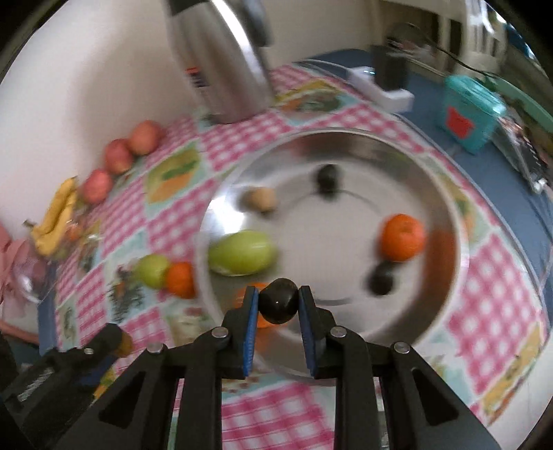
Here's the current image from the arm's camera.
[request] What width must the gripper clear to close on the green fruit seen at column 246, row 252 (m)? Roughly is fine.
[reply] To grasp the green fruit seen at column 246, row 252, the gripper must open about 0.04m.
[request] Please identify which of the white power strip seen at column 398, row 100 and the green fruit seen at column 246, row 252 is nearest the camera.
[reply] Of the white power strip seen at column 398, row 100 and the green fruit seen at column 246, row 252, the shallower in depth is the green fruit.
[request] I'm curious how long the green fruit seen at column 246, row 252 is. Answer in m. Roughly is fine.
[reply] The maximum extent of the green fruit seen at column 246, row 252 is roughly 0.06m.
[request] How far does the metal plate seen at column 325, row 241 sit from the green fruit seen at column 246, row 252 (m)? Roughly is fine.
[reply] Between the green fruit seen at column 246, row 252 and the metal plate seen at column 325, row 241, the distance is 0.07m.
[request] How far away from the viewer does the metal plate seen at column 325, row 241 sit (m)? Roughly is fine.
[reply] The camera sees the metal plate seen at column 325, row 241 at a depth of 0.19m.
